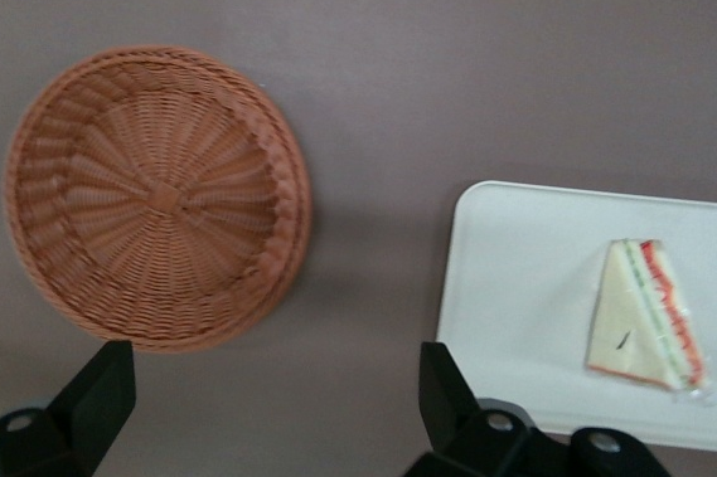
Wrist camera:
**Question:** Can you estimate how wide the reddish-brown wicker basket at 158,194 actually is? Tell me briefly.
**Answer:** Just about 289 mm.

